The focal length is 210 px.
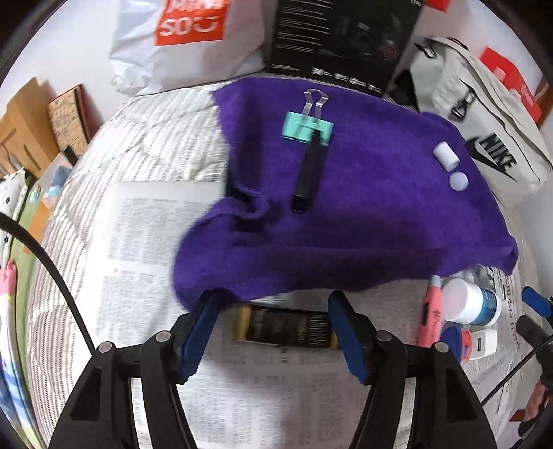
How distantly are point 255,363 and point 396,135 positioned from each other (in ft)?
0.959

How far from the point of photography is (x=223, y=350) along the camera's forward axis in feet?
0.367

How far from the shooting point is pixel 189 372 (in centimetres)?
6.5

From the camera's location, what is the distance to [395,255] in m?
0.109

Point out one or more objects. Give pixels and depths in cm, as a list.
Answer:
- teal binder clip (307, 130): 17.8 cm
- black-gold tube (289, 328): 11.4 cm
- purple towel (363, 214): 15.8 cm

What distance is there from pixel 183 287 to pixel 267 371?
0.069m

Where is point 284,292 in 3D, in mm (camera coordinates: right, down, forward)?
(7, 33, 129)

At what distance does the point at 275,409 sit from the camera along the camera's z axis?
0.097 meters

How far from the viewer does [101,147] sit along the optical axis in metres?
0.173

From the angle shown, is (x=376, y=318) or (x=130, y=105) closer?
(x=376, y=318)

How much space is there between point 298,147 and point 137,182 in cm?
14.7

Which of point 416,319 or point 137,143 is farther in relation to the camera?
point 137,143

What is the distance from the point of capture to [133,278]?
0.394 ft

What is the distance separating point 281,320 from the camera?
116mm

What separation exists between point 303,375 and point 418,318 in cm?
10.0

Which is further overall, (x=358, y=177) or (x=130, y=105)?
(x=130, y=105)

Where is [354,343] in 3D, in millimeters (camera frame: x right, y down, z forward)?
(32, 42, 74)

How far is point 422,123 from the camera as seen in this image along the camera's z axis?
0.214 meters
